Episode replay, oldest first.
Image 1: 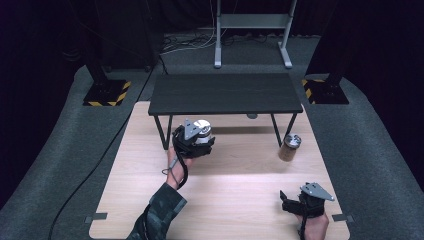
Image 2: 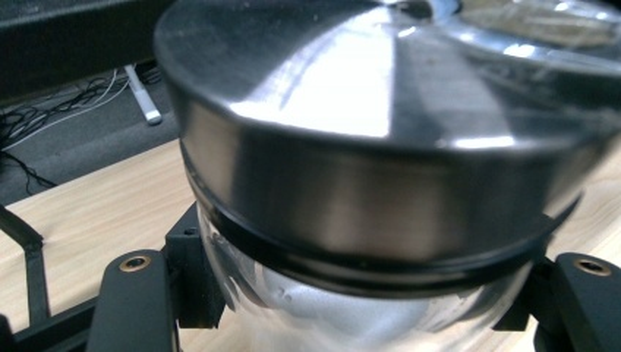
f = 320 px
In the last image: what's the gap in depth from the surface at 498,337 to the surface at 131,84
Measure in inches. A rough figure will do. 59
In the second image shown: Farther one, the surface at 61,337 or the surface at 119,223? surface at 119,223
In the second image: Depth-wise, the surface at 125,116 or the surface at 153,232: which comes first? surface at 153,232
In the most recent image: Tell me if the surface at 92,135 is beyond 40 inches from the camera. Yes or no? Yes
